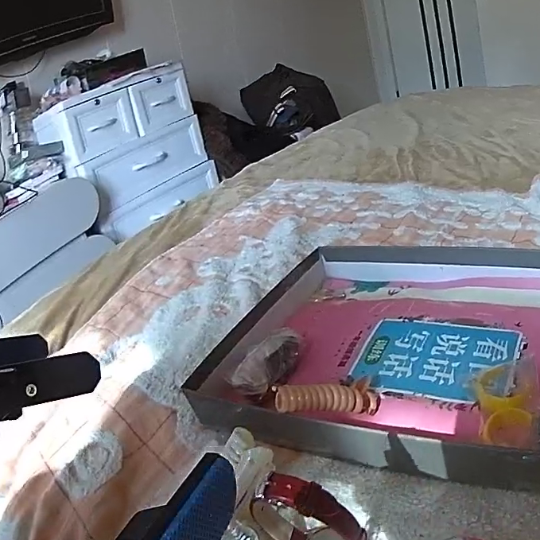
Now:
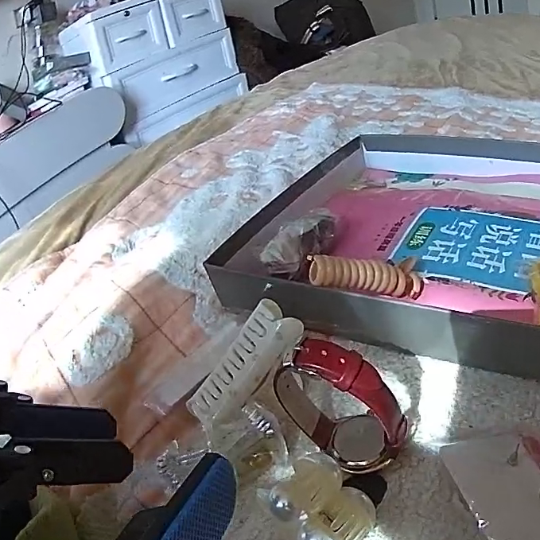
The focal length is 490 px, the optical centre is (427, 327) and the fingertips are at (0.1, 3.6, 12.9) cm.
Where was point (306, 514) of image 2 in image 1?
out of view
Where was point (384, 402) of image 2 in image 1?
[345, 523]
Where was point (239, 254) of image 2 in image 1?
[212, 377]
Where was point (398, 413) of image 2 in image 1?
[358, 529]
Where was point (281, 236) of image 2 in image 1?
[249, 359]
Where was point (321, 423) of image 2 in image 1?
[294, 535]
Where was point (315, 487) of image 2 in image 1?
out of view
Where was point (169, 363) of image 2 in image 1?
[158, 478]
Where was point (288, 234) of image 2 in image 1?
[255, 357]
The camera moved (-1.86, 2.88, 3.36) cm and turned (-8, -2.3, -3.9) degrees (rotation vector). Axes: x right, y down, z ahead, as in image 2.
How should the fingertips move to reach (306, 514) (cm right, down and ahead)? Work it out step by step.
In image 1: out of view, so can't triangulate
Depth by eye ≈ 17.3 cm
Right of the camera ≈ -4.6 cm
Down from the camera ≈ 7.2 cm
Offset = (right, down, depth) - fingertips = (-4.6, 7.2, 17.3) - (0.1, 3.6, 12.9) = (-4.7, 3.6, 4.4) cm
Between the fingers? no
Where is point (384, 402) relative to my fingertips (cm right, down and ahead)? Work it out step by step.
In image 1: (345, 523)
Lens distortion: too large to triangulate
Depth by eye ≈ 19.6 cm
Right of the camera = (x - centre x) * depth / focal length = (384 - 427) * 19.6 / 490 = -1.7 cm
Down from the camera = (y - centre y) * depth / focal length = (402 - 327) * 19.6 / 490 = 3.0 cm
Offset = (right, down, depth) - fingertips = (-1.7, 3.0, 19.6) - (0.1, 3.6, 12.9) = (-1.8, -0.6, 6.7) cm
Between the fingers? no
